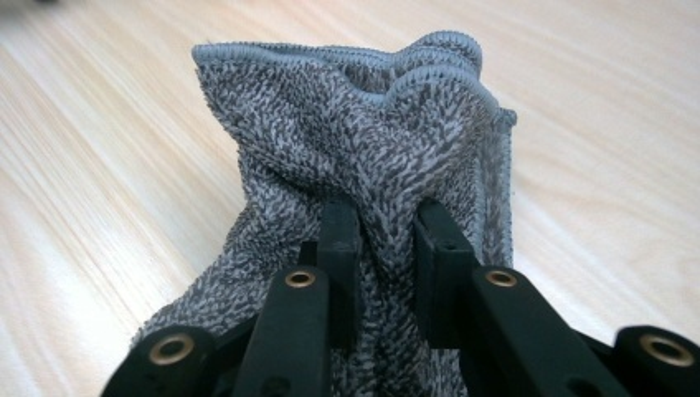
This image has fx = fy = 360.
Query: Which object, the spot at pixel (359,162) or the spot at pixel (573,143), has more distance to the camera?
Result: the spot at pixel (573,143)
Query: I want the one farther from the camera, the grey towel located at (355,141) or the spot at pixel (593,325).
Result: the spot at pixel (593,325)
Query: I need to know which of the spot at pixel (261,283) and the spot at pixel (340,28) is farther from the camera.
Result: the spot at pixel (340,28)
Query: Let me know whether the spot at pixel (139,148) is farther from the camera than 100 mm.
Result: yes
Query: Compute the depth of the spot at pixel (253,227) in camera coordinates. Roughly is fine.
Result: 107 mm
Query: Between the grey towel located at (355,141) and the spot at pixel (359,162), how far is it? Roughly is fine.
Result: 6 mm
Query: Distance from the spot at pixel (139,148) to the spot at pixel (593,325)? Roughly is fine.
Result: 221 mm
